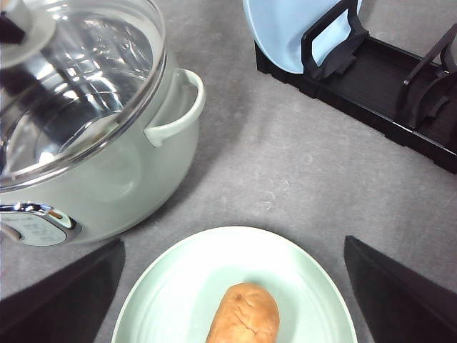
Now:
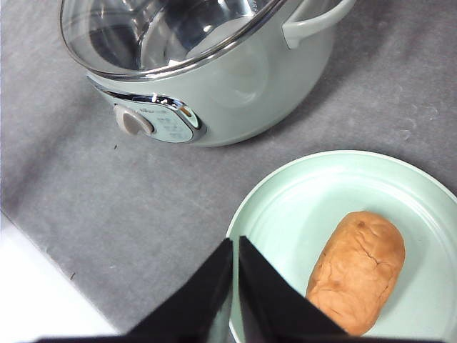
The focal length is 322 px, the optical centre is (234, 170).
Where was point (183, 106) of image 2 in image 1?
[52, 210]
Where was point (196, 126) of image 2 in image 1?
[68, 226]
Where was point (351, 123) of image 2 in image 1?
[224, 201]
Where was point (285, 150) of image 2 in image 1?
[168, 233]
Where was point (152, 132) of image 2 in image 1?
[19, 239]
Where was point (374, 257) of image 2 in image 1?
[251, 328]
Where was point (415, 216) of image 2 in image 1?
[286, 278]
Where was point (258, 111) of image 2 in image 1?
[135, 203]
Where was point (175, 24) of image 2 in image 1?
[44, 124]
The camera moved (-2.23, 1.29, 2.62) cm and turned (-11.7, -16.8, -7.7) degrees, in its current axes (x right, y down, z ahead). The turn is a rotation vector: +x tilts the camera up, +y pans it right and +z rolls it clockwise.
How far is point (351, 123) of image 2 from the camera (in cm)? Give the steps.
In image 1: (224, 201)
Lens distortion: small
With the camera's turn undone = (224, 201) rotated by (11.7, 16.8, 7.7) degrees = (321, 140)
Disparity in x = 321 - 351 = -30 px
Pixels from centre = 321 - 234 = 87 px
Depth = (focal length × move right - pixels from centre × move ahead) / disparity = (322 × (-2.23) - 87 × 2.62) / (-30) = (-718.06 - 227.94) / (-30) = -946 / (-30) = 31.5 cm
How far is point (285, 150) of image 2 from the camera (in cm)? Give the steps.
In image 1: (168, 233)
Lens distortion: small
With the camera's turn undone = (168, 233) rotated by (11.7, 16.8, 7.7) degrees = (261, 163)
Disparity in x = 261 - 285 = -24 px
Pixels from centre = 261 - 234 = 27 px
Depth = (focal length × move right - pixels from centre × move ahead) / disparity = (322 × (-2.23) - 27 × 2.62) / (-24) = (-718.06 - 70.74) / (-24) = -788.8 / (-24) = 32.9 cm
